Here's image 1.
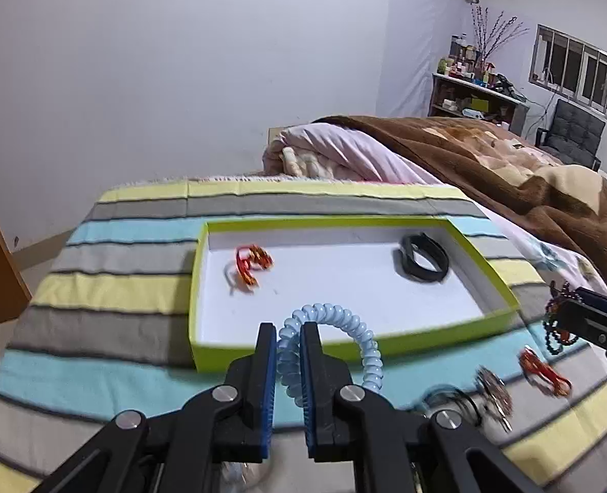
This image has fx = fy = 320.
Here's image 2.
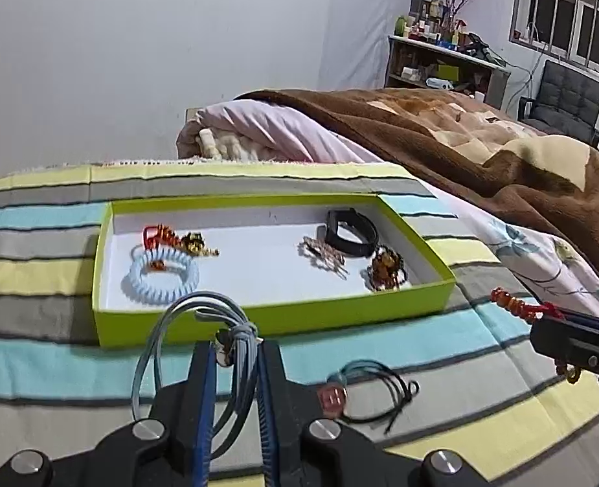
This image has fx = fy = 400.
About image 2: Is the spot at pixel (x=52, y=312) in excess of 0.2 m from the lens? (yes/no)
yes
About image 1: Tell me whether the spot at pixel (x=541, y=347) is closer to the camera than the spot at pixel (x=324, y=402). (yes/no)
no
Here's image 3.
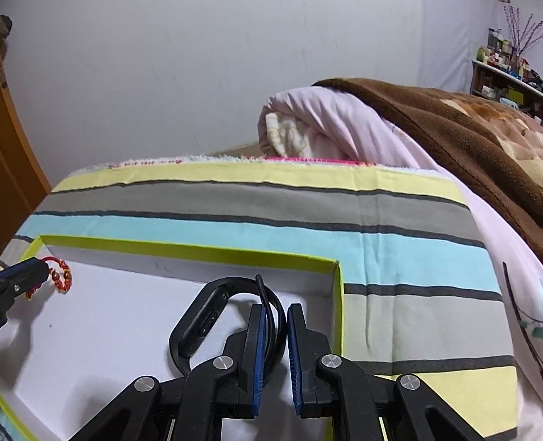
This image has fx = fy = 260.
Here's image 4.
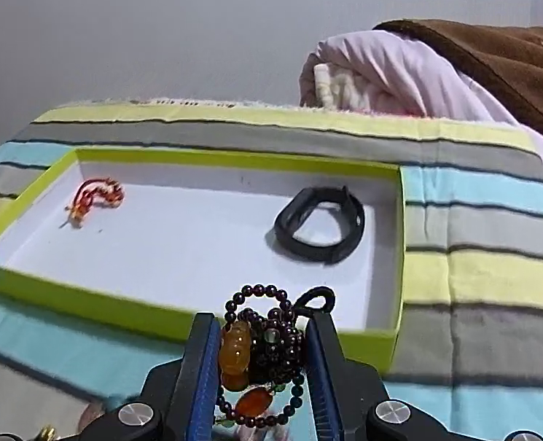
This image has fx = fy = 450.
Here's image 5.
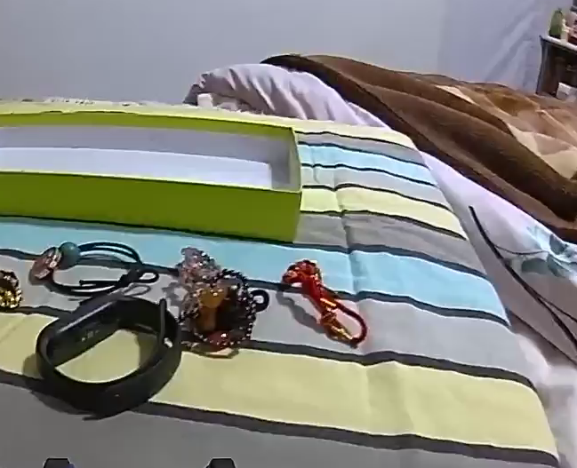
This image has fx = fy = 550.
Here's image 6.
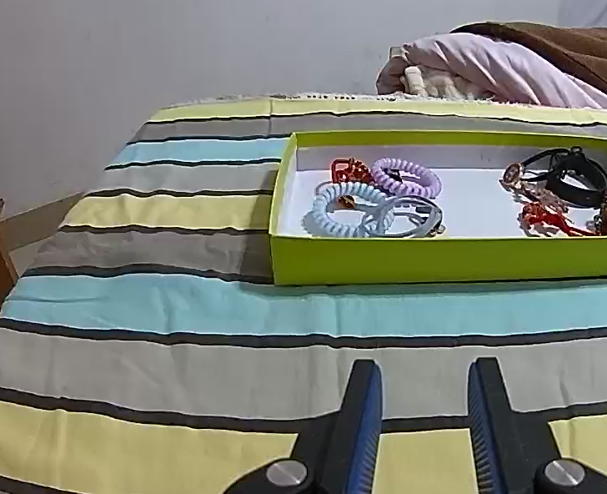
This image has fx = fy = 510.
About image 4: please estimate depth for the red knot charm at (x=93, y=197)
0.341 m
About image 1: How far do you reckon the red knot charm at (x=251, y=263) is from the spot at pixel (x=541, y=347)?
0.307 m
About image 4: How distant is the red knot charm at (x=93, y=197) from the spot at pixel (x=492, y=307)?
0.300 m
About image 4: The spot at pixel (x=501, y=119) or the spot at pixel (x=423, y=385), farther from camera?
the spot at pixel (x=501, y=119)
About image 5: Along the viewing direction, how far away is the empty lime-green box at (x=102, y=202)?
0.328 m
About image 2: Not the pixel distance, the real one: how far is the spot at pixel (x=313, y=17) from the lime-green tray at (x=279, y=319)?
1.857 m
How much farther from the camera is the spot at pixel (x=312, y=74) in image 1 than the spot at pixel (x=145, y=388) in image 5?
1.203 m
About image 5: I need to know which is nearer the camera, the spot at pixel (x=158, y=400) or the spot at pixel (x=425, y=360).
the spot at pixel (x=158, y=400)
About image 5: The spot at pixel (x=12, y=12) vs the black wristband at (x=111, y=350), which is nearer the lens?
the black wristband at (x=111, y=350)
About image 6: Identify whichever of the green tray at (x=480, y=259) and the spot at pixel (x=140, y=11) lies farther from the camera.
the spot at pixel (x=140, y=11)
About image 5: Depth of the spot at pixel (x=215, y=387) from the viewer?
0.220 m
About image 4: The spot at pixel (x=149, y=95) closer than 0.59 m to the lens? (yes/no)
no
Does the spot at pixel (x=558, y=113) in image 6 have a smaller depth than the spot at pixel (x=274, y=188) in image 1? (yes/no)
no
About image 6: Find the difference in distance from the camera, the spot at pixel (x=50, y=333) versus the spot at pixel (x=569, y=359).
0.042 m
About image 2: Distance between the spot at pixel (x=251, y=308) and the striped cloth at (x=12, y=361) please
0.166 m
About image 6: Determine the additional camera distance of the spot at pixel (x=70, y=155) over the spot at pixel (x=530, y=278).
0.993 m
